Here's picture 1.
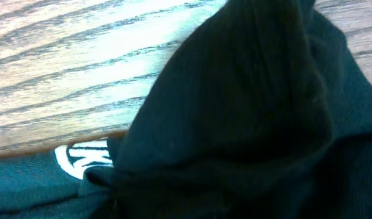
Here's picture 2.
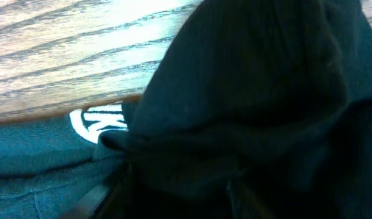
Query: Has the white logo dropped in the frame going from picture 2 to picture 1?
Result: yes
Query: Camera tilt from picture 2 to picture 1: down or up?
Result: up
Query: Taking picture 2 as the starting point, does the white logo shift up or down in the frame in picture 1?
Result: down
